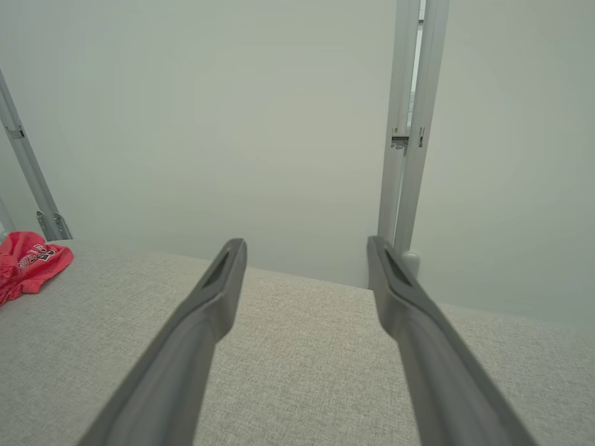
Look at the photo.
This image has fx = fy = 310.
Tell me the distance from the camera to the surface at [402, 181]. Round it. Roughly 58 cm from the viewpoint.
What distance separates the surface at [129, 129] from the camera? Round it. Roughly 70 cm from the viewpoint.
Of the surface at [449, 84] and the surface at [69, 153], which is a longer way from the camera? The farther one is the surface at [69, 153].
I wonder if the surface at [322, 289] is further away from the camera than the surface at [270, 81]. nope
Give me the range from the camera to the surface at [519, 251]. Round it. It's roughly 56 cm from the lens.
From the surface at [519, 251], how far is the surface at [69, 153]? Round it. That's roughly 106 cm.
Measure the straight-line distance from the surface at [270, 81] to the surface at [402, 181]. Round it. Roughly 31 cm.
